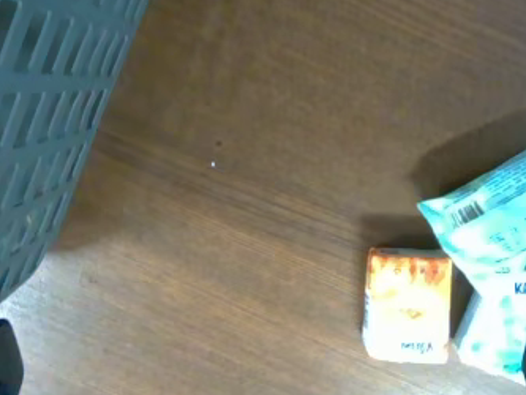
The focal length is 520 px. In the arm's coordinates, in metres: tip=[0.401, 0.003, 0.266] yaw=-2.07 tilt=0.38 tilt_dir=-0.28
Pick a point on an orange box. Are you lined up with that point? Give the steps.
Orange box: pixel (406, 319)
Spot straight below the gripper: (309, 180)
Gap right in the image ≈ 0.068 m
Gap up in the image ≈ -0.091 m
Image right, in the arm's axes = (cos(yaw), sin(yaw)) = (cos(-2.07), sin(-2.07)) = (-0.479, -0.878)
Image up, in the arm's axes = (-sin(yaw), cos(yaw)) = (0.878, -0.479)
Move = gap right * image right + gap up * image up = 0.068 * (-0.479, -0.878) + (-0.091) * (0.878, -0.479) = (-0.112, -0.016) m
Goal = tip + move = (0.401, 0.003) + (-0.112, -0.016) = (0.289, -0.013) m
Distance to move = sqrt((-0.112)^2 + (-0.016)^2) = 0.113 m
Lined up (within 0.02 m)? 0.113 >= 0.02, so no
